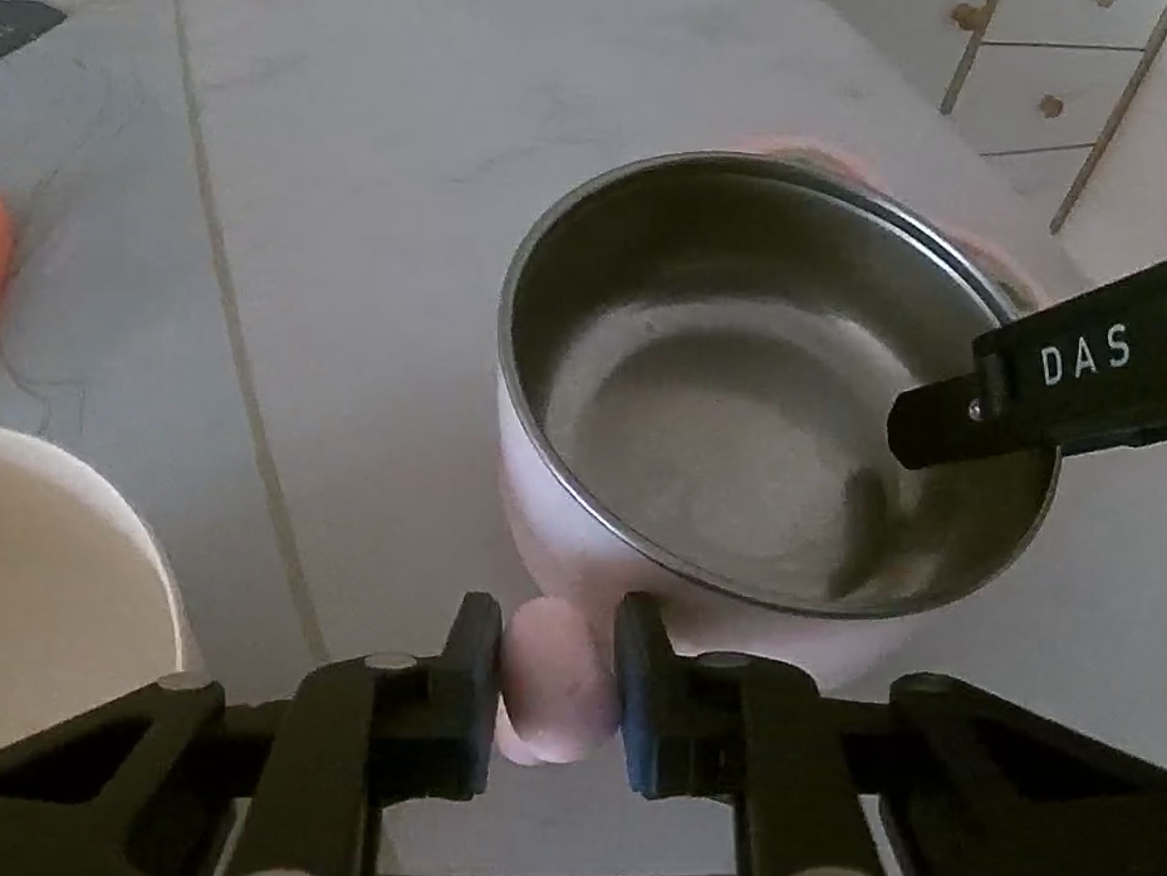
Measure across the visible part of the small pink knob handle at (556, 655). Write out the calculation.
Physical size ≈ 2.6 cm
Edge pixels: (556, 597), (556, 763)
Apparent size = 763 − 597 = 166 px
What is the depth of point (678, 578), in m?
0.15
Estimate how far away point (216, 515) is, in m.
0.23
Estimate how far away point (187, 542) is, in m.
0.23
